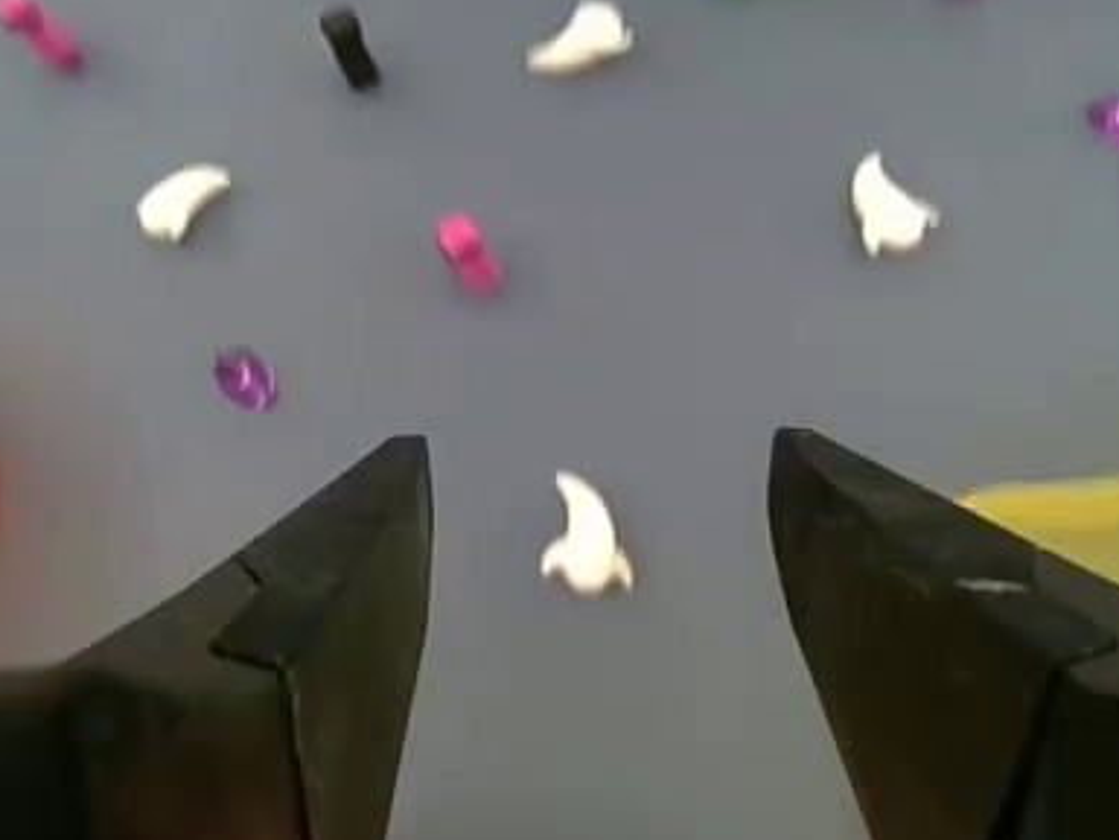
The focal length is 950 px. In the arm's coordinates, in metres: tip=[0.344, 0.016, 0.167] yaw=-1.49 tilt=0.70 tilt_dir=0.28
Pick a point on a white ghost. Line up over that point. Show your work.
White ghost: pixel (581, 535)
Where the gripper would land: (643, 587)
Gap right in the image ~ -0.016 m
Gap up in the image ~ 0.013 m
Image right, in the arm's axes = (cos(yaw), sin(yaw)) = (cos(-1.49), sin(-1.49)) = (0.081, -0.997)
Image up, in the arm's axes = (-sin(yaw), cos(yaw)) = (0.997, 0.081)
Move = gap right * image right + gap up * image up = -0.016 * (0.081, -0.997) + 0.013 * (0.997, 0.081) = (0.012, 0.017) m
Target = tip + move = (0.344, 0.016) + (0.012, 0.017) = (0.356, 0.033) m
Length of the move = sqrt(0.012**2 + 0.017**2) = 0.021 m
Lined up to begin with (within 0.02 m)? 0.021 >= 0.02, so no
